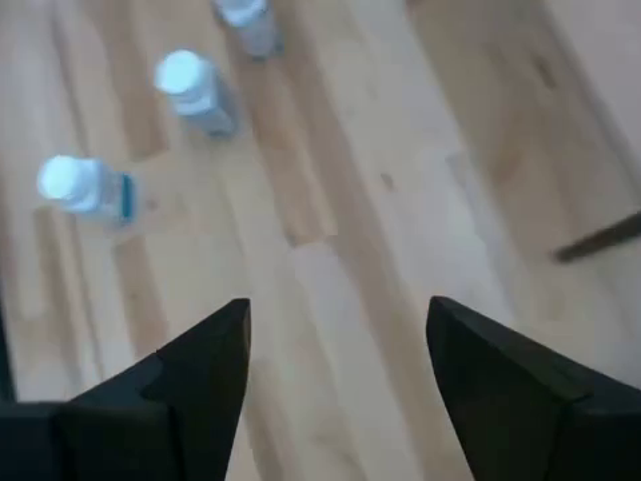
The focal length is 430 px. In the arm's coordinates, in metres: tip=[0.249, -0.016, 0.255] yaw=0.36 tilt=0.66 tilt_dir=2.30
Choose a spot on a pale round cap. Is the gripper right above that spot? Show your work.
Pale round cap: at (62, 179)
Spot straight below the gripper: (399, 343)
Error right in the image ≈ -0.269 m
Error up in the image ≈ 0.136 m
Image right, in the arm's axes = (cos(yaw), sin(yaw)) = (cos(0.36), sin(0.36)) = (0.936, 0.352)
Image up, in the arm's axes = (-sin(yaw), cos(yaw)) = (-0.352, 0.936)
Move = error right × image right + error up × image up = -0.269 × (0.936, 0.352) + 0.136 × (-0.352, 0.936) = (-0.300, 0.033) m
Target = tip + move = (0.249, -0.016) + (-0.300, 0.033) = (-0.051, 0.017) m
Length of the move = √((-0.300)² + 0.033²) = 0.302 m
Lined up (within 0.02 m)? 0.302 ≥ 0.02, so no
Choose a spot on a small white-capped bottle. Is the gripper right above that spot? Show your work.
Small white-capped bottle: at (192, 86)
Spot straight below the gripper: (399, 343)
Error right in the image ≈ -0.149 m
Error up in the image ≈ 0.206 m
Image right, in the arm's axes = (cos(yaw), sin(yaw)) = (cos(0.36), sin(0.36)) = (0.936, 0.352)
Image up, in the arm's axes = (-sin(yaw), cos(yaw)) = (-0.352, 0.936)
Move = error right × image right + error up × image up = -0.149 × (0.936, 0.352) + 0.206 × (-0.352, 0.936) = (-0.212, 0.140) m
Target = tip + move = (0.249, -0.016) + (-0.212, 0.140) = (0.037, 0.124) m
Length of the move = √((-0.212)² + 0.140²) = 0.254 m
Lined up (within 0.02 m)? 0.254 ≥ 0.02, so no
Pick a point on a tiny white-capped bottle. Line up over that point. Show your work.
Tiny white-capped bottle: at (258, 22)
Spot straight below the gripper: (399, 343)
Error right in the image ≈ -0.104 m
Error up in the image ≈ 0.278 m
Image right, in the arm's axes = (cos(yaw), sin(yaw)) = (cos(0.36), sin(0.36)) = (0.936, 0.352)
Image up, in the arm's axes = (-sin(yaw), cos(yaw)) = (-0.352, 0.936)
Move = error right × image right + error up × image up = -0.104 × (0.936, 0.352) + 0.278 × (-0.352, 0.936) = (-0.195, 0.224) m
Target = tip + move = (0.249, -0.016) + (-0.195, 0.224) = (0.054, 0.208) m
Length of the move = √((-0.195)² + 0.224²) = 0.297 m
Already lined up (within 0.02 m)? 0.297 ≥ 0.02, so no
